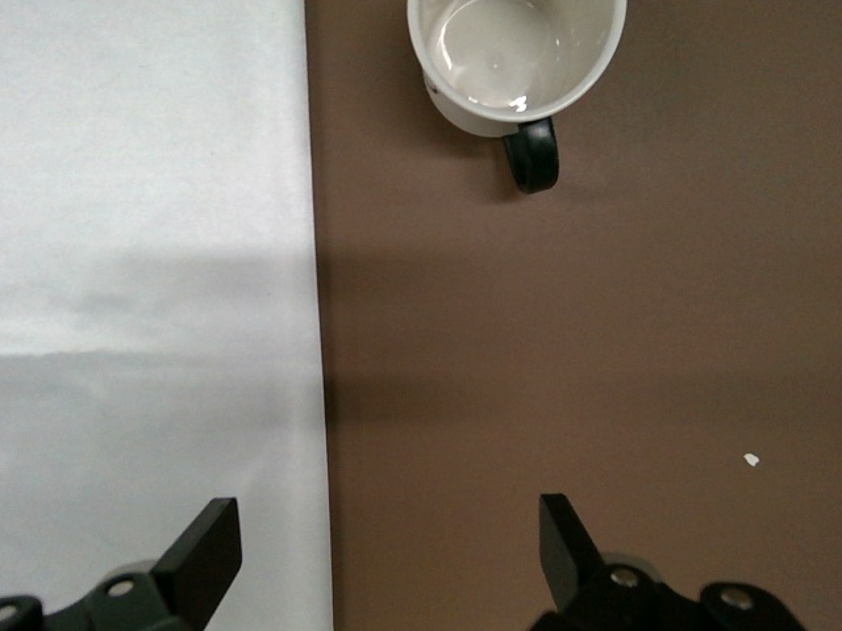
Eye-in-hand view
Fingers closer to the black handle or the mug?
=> black handle
